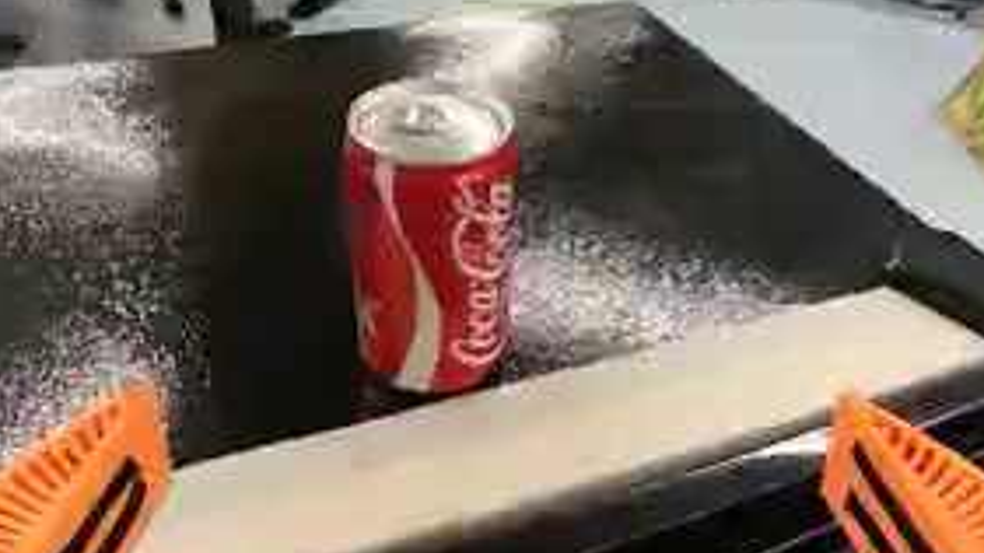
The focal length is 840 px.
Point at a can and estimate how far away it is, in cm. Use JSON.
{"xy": [432, 243], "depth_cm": 27.4}
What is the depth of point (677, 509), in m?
0.289
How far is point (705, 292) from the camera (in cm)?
37.9
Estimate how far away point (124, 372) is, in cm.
32.7
